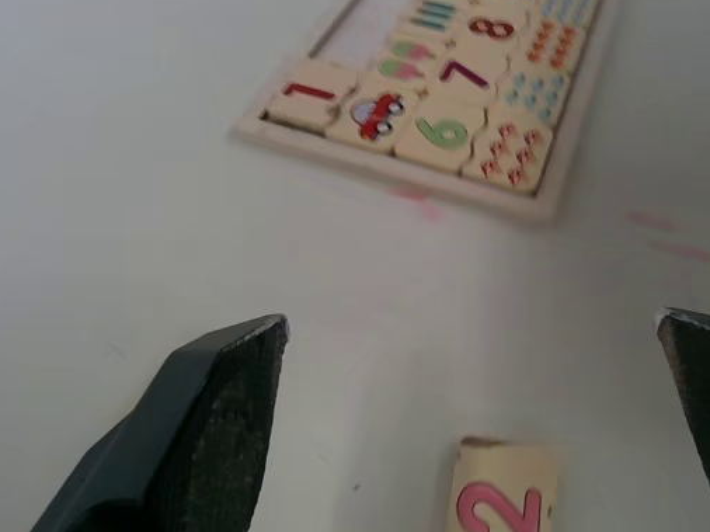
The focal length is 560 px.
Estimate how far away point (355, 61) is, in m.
0.237
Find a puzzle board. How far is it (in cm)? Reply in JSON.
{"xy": [445, 80], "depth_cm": 22.7}
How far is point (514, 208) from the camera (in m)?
0.195
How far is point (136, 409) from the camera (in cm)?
6.4
